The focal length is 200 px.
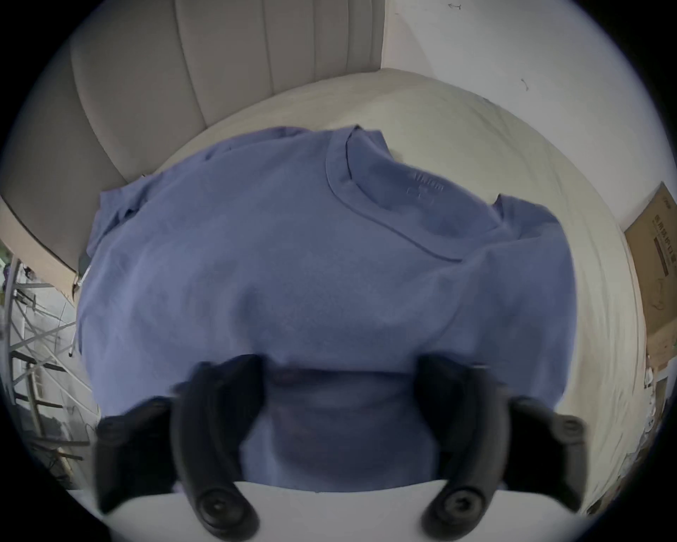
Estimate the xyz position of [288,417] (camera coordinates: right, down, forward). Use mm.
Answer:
(-34, 98, 110)

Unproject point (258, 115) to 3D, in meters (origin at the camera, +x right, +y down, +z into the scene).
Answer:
(-0.122, -0.238, 0.228)

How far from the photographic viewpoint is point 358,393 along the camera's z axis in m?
0.118

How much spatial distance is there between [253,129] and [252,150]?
0.035 metres

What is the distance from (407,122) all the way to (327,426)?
32.7 cm

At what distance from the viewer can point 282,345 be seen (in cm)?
12.5

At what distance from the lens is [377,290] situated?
0.137 meters

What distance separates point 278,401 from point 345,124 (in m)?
0.279

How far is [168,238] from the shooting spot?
0.164 metres

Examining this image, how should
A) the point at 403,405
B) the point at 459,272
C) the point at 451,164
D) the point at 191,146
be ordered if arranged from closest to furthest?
the point at 403,405
the point at 459,272
the point at 451,164
the point at 191,146

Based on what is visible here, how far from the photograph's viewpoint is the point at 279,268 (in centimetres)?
14.4

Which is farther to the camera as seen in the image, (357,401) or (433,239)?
(433,239)

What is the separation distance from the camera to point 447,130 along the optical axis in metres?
0.205

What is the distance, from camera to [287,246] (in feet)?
0.499

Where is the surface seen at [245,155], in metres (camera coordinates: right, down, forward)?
(-0.113, -0.143, 0.201)

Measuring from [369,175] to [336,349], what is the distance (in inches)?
6.30

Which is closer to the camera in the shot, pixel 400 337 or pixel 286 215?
pixel 400 337

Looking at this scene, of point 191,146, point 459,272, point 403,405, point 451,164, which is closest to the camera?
point 403,405

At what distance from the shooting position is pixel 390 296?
0.441 feet

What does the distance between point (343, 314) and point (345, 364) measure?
33 millimetres

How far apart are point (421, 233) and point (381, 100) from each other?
26.8 centimetres

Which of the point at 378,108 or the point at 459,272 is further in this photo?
the point at 378,108

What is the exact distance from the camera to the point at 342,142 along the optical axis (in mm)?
199
